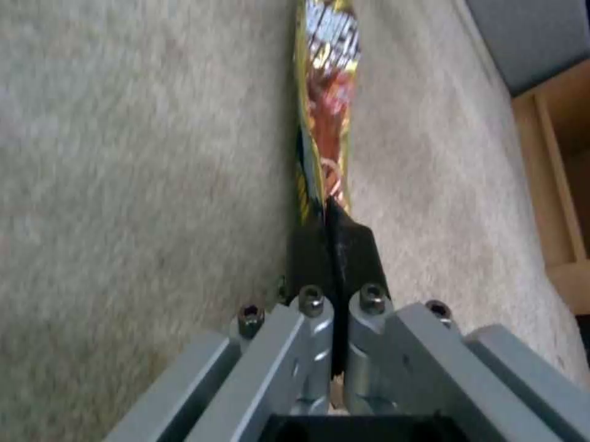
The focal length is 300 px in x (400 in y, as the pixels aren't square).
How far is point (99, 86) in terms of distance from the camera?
0.119 meters

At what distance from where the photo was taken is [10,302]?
0.294 feet

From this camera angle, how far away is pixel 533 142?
2.545 ft

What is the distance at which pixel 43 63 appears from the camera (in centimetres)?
10.8

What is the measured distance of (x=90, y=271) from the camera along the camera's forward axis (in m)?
0.105

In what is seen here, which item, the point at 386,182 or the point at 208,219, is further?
the point at 386,182

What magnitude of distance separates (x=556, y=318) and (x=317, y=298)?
2.431 feet

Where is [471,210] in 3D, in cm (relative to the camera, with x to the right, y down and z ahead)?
(21.0, -1.0, 35.9)

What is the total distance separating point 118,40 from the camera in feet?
0.419

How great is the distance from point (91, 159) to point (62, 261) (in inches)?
1.18

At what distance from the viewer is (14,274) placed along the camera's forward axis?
0.300 ft

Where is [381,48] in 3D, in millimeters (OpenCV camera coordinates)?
(81, -124, 284)

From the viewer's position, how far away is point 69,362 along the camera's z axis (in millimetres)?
96

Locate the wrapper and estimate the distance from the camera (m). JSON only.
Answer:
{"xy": [324, 117], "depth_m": 0.174}

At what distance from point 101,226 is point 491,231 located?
0.445 metres

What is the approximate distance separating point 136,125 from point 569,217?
35.07 inches

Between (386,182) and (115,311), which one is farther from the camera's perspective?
(386,182)

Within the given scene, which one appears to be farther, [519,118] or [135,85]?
[519,118]
